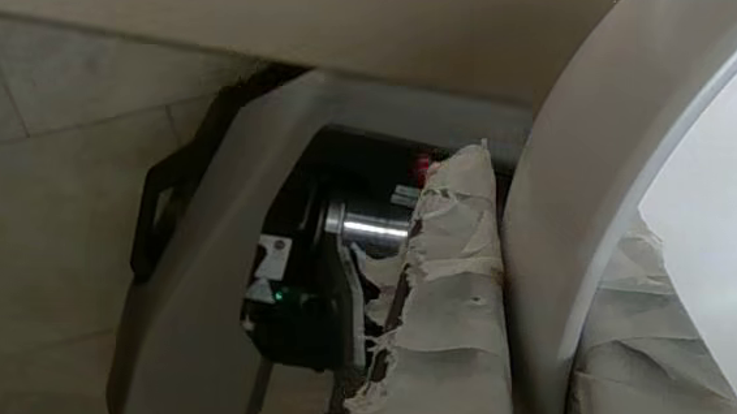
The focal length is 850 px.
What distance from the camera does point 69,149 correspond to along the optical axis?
3.862ft

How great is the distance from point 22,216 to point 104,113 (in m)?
0.196

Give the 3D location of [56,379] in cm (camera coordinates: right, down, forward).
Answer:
(-48.0, 27.0, 136.2)

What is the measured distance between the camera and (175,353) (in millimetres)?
1062

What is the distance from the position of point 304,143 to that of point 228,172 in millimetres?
92

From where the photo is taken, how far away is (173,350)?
1.060 m

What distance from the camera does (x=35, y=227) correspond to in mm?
1227

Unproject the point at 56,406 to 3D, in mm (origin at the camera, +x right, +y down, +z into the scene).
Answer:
(-490, 318, 1388)

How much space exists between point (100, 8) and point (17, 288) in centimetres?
116.3

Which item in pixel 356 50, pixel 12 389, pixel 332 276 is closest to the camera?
pixel 356 50

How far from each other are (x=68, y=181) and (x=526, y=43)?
1071 millimetres

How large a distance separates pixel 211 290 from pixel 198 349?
9.0cm

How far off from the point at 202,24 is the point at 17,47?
988 mm

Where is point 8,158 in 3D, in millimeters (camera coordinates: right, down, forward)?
(-471, -63, 1174)

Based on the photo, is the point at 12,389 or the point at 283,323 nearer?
the point at 283,323

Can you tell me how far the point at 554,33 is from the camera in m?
0.225

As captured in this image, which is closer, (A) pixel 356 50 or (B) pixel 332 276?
(A) pixel 356 50

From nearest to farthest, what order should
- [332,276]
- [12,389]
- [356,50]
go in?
[356,50]
[332,276]
[12,389]

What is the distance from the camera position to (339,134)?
94.2 centimetres

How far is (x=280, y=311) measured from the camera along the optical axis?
3.673 feet

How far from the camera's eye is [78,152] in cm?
118.1

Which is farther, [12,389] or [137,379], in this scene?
[12,389]

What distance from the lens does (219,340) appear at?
1.062 metres
